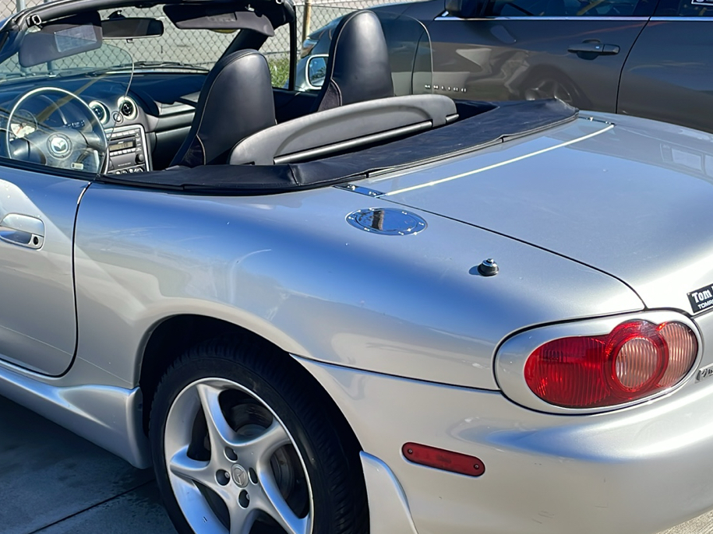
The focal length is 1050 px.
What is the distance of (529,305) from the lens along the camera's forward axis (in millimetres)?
2240

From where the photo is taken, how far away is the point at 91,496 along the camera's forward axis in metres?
3.31

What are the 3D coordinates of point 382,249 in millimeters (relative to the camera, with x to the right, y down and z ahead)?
(58, -40, 2430)

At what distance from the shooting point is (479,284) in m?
2.29

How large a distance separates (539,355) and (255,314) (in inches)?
27.2

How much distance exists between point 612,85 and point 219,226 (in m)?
2.84

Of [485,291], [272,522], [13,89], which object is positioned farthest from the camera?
[13,89]

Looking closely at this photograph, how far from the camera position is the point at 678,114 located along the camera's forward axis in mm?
4751

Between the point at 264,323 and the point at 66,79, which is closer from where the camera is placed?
the point at 264,323

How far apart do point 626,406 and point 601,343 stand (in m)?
0.16

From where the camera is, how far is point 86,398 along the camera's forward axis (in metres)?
3.08

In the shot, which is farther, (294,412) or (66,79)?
(66,79)

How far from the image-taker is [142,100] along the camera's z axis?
144 inches

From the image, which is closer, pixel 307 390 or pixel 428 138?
pixel 307 390

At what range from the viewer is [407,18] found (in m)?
5.81

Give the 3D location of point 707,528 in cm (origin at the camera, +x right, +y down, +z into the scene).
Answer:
(104, 78, 318)

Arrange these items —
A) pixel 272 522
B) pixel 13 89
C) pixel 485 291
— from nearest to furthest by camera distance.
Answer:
1. pixel 485 291
2. pixel 272 522
3. pixel 13 89

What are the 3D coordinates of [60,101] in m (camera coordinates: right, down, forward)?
(-0.95, -0.53, 3.34)

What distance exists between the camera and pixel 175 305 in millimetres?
2689

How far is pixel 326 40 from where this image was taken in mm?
3892

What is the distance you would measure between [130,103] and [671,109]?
248 centimetres

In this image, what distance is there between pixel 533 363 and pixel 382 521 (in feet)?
1.79

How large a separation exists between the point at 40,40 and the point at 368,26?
3.54 ft
